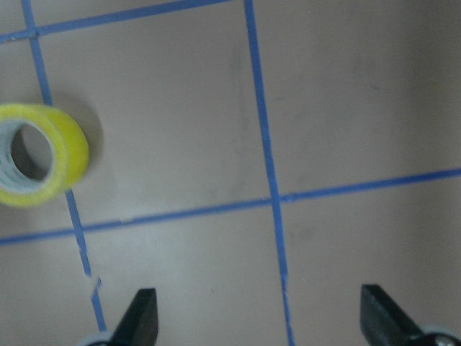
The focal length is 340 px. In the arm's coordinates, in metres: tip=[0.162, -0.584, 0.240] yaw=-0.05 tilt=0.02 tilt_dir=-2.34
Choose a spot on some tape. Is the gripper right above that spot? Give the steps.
Tape: pixel (19, 190)
Where the gripper would land: (245, 195)
Gap right in the picture ≈ -0.245 m
Gap up in the picture ≈ 0.019 m
Picture right, in the arm's axes = (cos(yaw), sin(yaw)) = (cos(-0.05), sin(-0.05)) = (0.999, -0.050)
Picture up, in the arm's axes = (-sin(yaw), cos(yaw)) = (0.050, 0.999)
Move = gap right × picture right + gap up × picture up = -0.245 × (0.999, -0.050) + 0.019 × (0.050, 0.999) = (-0.244, 0.031) m
New position = tip + move = (0.162, -0.584) + (-0.244, 0.031) = (-0.082, -0.553) m
Length of the move = √((-0.244)² + 0.031²) = 0.246 m
Lined up (within 0.02 m)? 0.246 ≥ 0.02, so no
